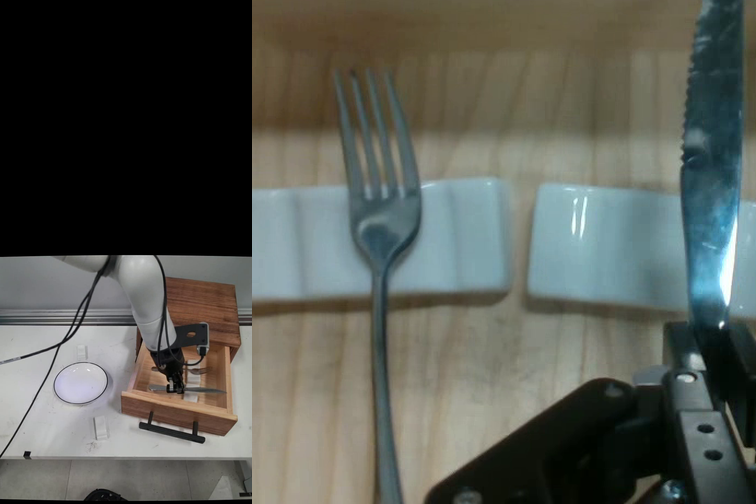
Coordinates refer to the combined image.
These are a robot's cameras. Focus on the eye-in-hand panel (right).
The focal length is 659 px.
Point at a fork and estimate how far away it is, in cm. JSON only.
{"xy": [376, 214], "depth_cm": 26.1}
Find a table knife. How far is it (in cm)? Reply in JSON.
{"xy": [712, 155], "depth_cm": 17.1}
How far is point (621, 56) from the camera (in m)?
0.281
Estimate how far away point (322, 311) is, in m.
0.270
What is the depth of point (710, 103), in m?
0.169
